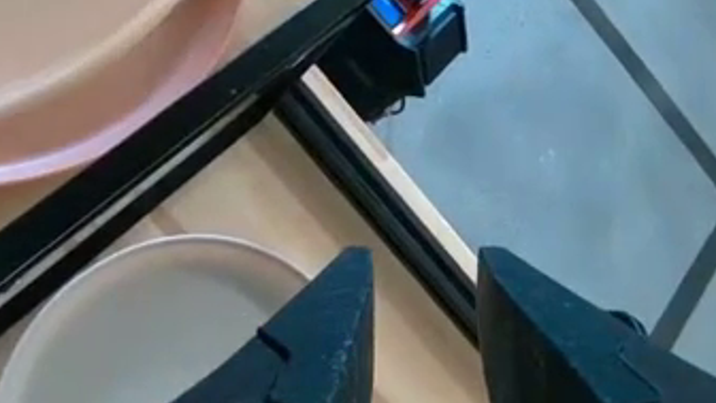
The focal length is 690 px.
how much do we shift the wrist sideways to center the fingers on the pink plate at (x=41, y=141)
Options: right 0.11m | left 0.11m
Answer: left 0.11m
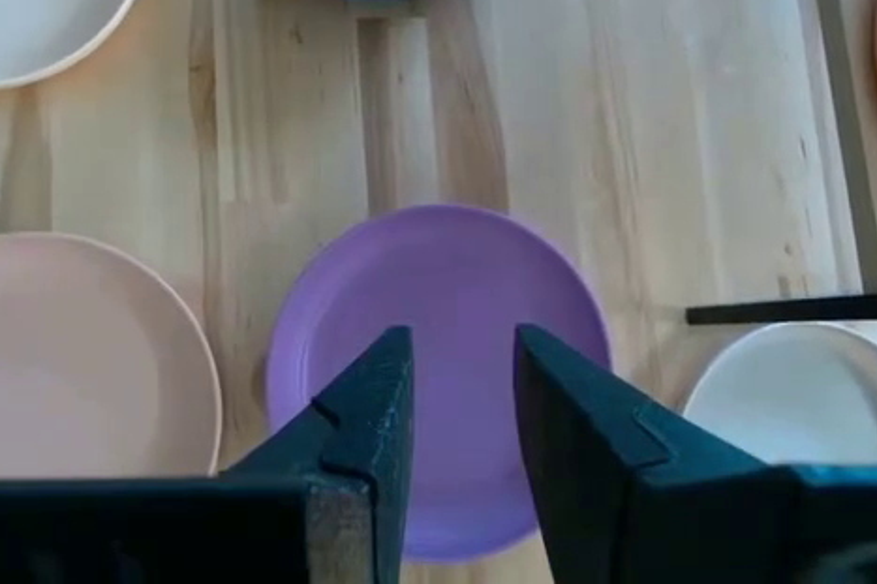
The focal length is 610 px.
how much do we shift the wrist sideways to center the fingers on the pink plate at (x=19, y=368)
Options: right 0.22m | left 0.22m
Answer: left 0.22m
